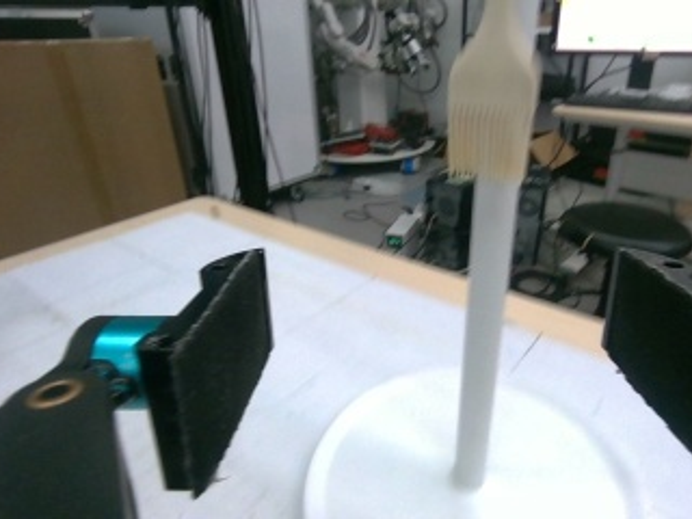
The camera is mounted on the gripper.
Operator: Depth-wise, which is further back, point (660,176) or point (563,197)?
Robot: point (563,197)
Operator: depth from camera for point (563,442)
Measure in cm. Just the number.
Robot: 30.5
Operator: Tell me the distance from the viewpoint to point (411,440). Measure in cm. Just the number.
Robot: 32.0
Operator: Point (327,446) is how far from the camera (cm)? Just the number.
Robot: 32.3
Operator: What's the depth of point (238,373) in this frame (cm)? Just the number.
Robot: 8.7
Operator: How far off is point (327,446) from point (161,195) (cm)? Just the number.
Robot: 205.9
